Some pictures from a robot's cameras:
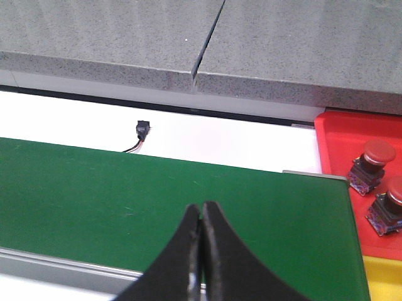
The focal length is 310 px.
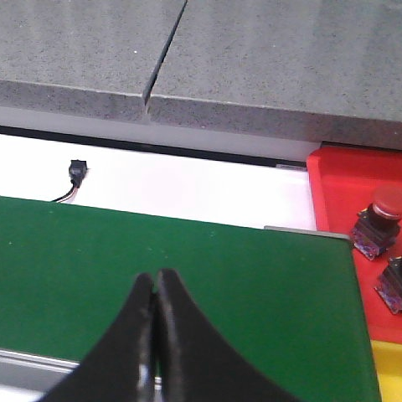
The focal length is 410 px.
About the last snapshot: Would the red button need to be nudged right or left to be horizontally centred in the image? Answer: Left.
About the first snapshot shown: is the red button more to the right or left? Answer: Right.
